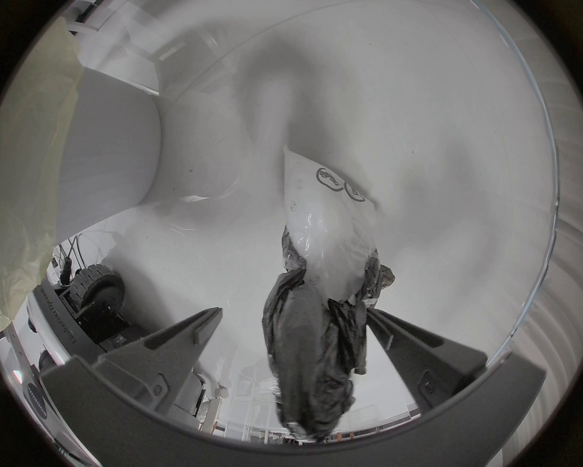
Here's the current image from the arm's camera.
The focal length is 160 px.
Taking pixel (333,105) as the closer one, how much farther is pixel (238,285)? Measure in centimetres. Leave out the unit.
8.4

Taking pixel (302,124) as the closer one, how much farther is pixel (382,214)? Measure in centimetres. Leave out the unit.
2.9

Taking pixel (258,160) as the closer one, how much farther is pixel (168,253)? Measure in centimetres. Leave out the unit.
4.7

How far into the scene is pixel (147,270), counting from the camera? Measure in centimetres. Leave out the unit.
22.1

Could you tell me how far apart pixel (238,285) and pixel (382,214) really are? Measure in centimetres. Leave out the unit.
21.3

